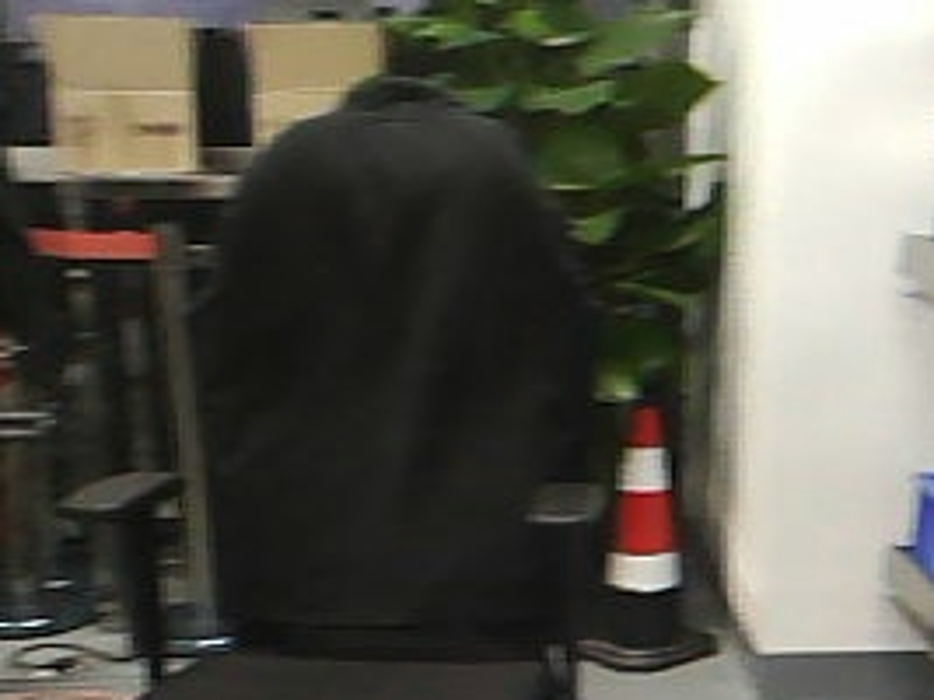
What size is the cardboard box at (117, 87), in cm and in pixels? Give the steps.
True size ≈ 27.7 cm
Edges: (114, 16), (121, 173)
Size in pixels = √((121 - 114)² + (173 - 16)²) = 157 px
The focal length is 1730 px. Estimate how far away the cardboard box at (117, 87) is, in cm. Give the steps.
Depth = focal length × true size / size in pixels = 1730 × 27.7 / 157 = 305.2 cm
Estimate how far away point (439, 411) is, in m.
2.263
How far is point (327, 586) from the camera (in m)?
2.288
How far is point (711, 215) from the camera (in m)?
3.354
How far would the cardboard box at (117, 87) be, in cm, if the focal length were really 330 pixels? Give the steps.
Depth = focal length × true size / size in pixels = 330 × 27.7 / 157 = 58.2 cm
